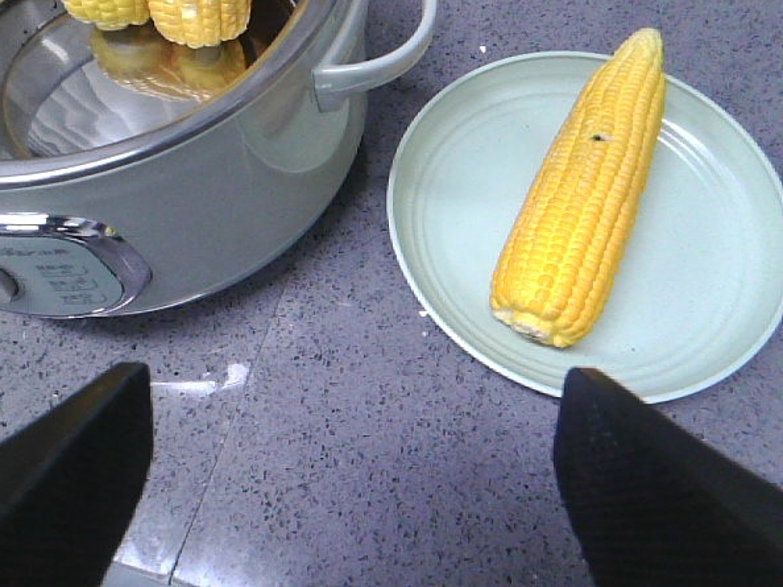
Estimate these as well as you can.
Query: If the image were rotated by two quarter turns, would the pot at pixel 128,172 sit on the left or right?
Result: right
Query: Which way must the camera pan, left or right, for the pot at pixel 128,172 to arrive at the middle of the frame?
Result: left
